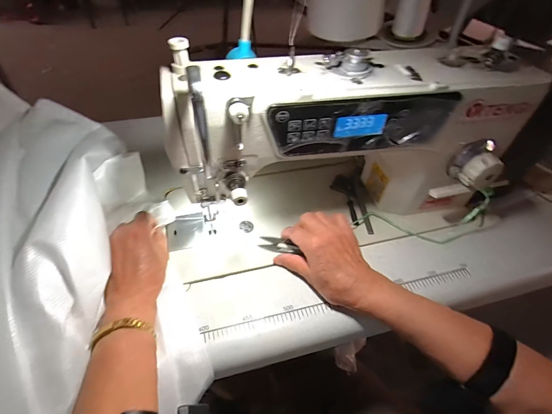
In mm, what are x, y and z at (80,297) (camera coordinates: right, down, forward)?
(-189, 88, 299)

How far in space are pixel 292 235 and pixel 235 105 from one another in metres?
0.186

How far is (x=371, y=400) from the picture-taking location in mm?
536

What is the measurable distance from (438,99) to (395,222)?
7.51 inches

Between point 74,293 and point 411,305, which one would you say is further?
point 411,305

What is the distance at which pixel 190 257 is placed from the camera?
0.414 meters

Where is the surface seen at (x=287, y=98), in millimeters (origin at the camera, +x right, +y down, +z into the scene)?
(10, -102, 291)

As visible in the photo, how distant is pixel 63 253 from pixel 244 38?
0.295m

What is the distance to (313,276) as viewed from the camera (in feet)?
1.215

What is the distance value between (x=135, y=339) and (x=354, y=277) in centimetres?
23.7

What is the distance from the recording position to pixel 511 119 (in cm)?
36.8

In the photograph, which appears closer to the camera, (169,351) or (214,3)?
(169,351)

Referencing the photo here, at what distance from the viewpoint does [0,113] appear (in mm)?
456

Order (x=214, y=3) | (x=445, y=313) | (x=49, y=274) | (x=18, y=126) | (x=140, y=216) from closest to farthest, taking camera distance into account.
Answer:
(x=49, y=274)
(x=445, y=313)
(x=140, y=216)
(x=18, y=126)
(x=214, y=3)

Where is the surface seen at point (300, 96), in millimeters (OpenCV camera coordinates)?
(23, -103, 291)

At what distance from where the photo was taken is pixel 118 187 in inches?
16.31

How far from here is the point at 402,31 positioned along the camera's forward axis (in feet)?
2.036

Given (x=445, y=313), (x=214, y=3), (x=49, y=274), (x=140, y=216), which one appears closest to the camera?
(x=49, y=274)

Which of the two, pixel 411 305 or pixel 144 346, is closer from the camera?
pixel 144 346

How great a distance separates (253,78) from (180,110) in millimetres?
78

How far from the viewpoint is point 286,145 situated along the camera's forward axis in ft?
1.057

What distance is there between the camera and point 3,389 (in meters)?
0.253

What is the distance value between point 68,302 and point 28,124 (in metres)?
0.317
